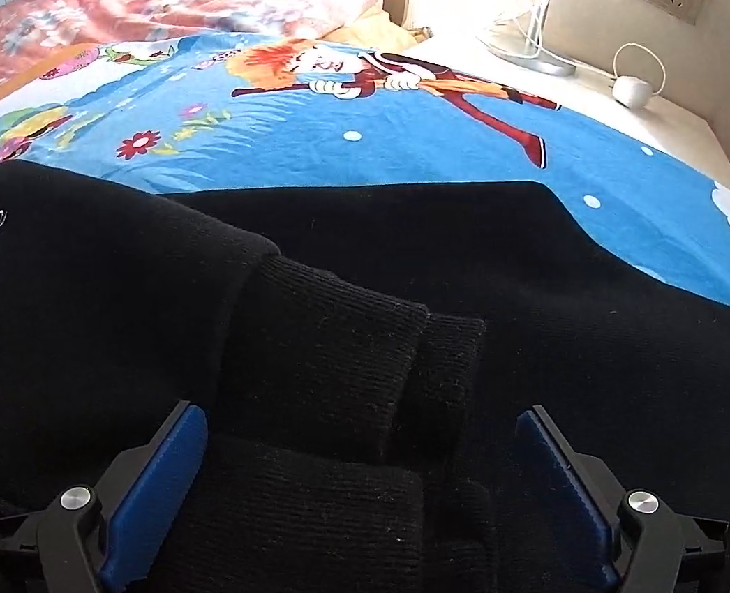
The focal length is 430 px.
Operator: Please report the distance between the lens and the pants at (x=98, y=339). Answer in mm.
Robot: 128 mm.
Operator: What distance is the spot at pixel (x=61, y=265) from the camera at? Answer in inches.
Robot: 5.4 in.
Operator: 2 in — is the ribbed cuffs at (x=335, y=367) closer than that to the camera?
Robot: No.
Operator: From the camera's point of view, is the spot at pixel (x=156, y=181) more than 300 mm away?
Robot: No.
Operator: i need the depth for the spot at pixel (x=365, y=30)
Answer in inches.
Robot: 22.1 in.
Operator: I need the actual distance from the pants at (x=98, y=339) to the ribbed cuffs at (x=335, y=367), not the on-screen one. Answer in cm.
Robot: 8.5 cm.
